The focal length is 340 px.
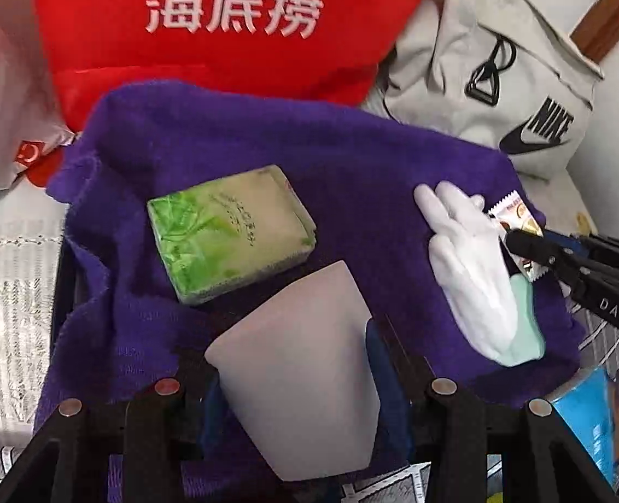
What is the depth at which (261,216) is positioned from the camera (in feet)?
0.533

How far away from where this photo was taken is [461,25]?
20.4cm

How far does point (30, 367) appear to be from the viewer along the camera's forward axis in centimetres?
12.1

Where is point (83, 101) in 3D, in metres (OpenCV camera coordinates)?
(-0.145, -0.094, 0.164)

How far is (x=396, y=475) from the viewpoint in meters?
0.156

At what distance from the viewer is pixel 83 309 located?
117 millimetres

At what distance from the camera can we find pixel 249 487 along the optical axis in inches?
4.00

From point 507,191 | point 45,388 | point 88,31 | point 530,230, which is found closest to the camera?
point 45,388

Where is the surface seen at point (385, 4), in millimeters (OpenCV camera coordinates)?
(46, -147, 157)

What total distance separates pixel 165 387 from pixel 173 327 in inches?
2.94

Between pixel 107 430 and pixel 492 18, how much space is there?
1.080 ft

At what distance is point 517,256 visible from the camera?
0.677 ft

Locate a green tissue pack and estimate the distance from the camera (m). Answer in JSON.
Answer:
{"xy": [231, 234], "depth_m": 0.155}

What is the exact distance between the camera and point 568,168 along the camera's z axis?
50.8 cm

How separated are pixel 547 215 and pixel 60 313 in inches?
17.61

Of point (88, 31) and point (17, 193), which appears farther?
point (17, 193)

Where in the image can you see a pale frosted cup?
(298, 365)

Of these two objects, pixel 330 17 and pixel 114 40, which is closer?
pixel 114 40

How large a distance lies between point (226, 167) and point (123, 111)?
7.4cm
